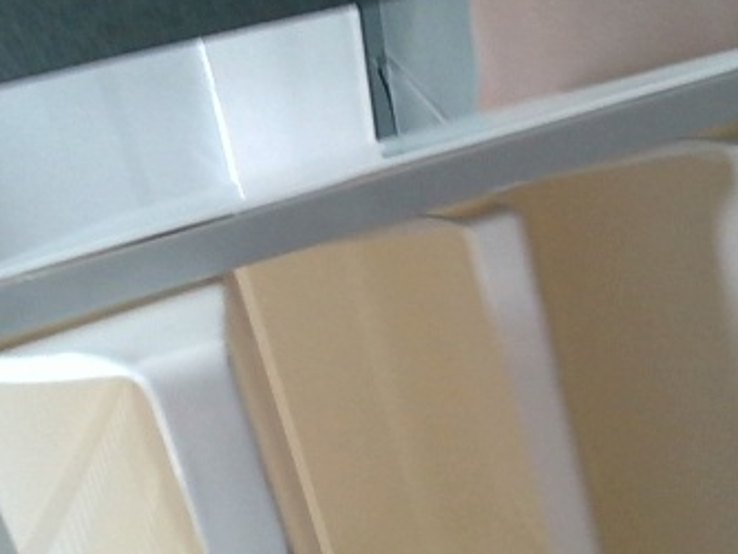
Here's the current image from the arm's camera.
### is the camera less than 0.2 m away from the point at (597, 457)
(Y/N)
N.

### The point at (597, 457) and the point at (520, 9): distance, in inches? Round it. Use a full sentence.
From the point at (597, 457) to the point at (520, 9) it is 14 in.

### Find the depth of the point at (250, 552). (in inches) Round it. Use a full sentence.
The point at (250, 552) has a depth from the camera of 5 in.

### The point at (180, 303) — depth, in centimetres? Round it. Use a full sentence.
From the viewpoint of this photo, the point at (180, 303) is 17 cm away.

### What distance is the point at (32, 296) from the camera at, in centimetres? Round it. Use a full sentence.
Measured from the camera, the point at (32, 296) is 17 cm away.

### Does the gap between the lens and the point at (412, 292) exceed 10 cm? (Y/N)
Y.

